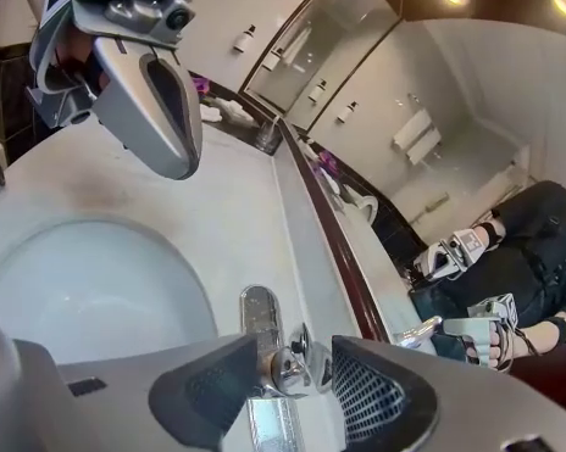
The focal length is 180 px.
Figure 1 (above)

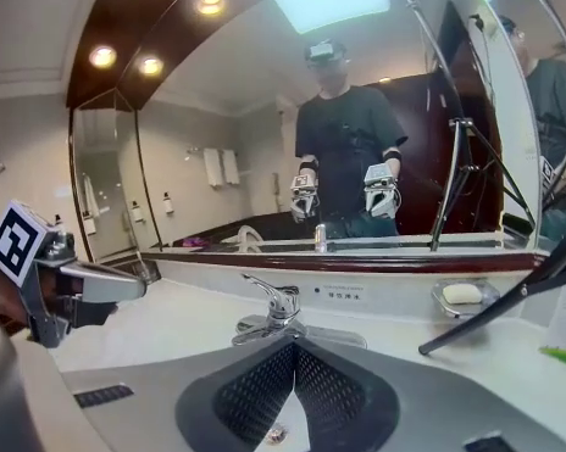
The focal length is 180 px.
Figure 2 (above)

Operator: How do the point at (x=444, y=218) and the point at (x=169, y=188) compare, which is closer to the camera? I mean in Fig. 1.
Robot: point at (x=169, y=188)
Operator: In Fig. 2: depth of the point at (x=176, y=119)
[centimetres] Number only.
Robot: 142.7
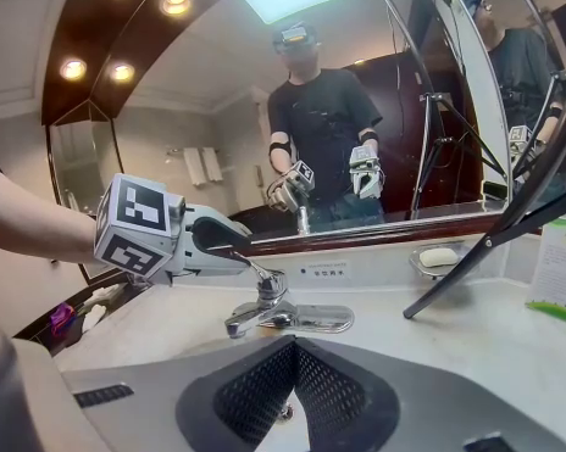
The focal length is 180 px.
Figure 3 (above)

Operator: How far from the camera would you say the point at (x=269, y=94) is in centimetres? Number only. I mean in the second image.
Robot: 173.8
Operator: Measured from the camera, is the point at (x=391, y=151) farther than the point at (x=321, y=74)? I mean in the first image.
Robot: yes
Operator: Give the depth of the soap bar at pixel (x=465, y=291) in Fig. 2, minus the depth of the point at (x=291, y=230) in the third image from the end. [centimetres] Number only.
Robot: -25.4
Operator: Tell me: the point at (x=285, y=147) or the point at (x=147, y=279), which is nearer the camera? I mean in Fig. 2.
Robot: point at (x=147, y=279)
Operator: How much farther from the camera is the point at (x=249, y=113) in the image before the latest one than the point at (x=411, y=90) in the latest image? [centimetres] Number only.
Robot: 94.4
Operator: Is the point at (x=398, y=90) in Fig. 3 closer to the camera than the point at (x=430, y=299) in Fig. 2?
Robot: no
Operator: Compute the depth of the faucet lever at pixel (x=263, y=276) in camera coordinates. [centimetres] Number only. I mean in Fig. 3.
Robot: 30.4
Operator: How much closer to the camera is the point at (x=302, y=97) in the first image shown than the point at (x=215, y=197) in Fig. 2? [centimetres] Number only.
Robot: 62.9
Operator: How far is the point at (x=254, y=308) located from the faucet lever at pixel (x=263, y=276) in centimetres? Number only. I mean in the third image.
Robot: 5.8
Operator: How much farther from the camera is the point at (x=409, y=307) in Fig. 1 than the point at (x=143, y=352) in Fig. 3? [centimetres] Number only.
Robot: 23.1
